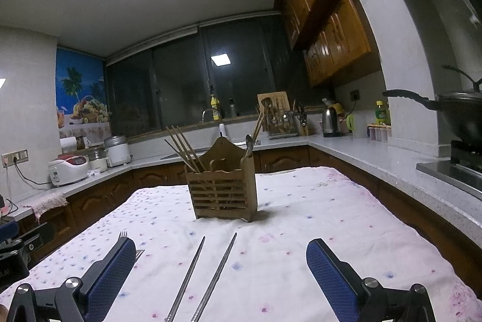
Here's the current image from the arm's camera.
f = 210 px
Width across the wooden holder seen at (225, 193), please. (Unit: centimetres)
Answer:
about 15.9 cm
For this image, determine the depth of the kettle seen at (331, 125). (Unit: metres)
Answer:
about 1.316 m
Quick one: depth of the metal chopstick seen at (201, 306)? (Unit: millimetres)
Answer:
about 221 mm
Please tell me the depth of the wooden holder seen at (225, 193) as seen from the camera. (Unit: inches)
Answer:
about 17.8 in
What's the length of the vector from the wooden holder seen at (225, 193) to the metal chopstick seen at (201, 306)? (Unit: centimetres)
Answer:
about 26.6 cm
